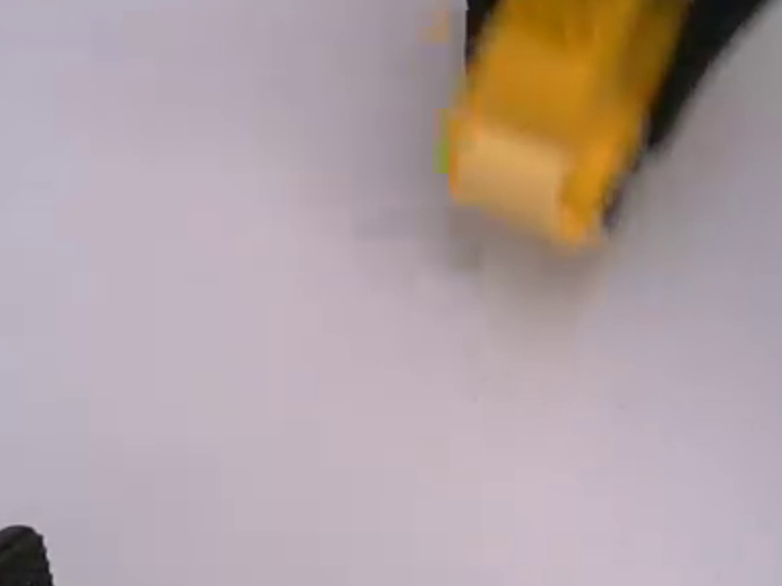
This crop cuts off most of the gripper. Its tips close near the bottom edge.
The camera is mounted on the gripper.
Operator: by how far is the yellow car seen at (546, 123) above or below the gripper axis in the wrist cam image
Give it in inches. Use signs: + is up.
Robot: 0.5
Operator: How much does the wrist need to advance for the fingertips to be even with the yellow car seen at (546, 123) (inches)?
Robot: 5.9
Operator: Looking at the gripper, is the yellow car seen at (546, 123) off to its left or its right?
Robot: right
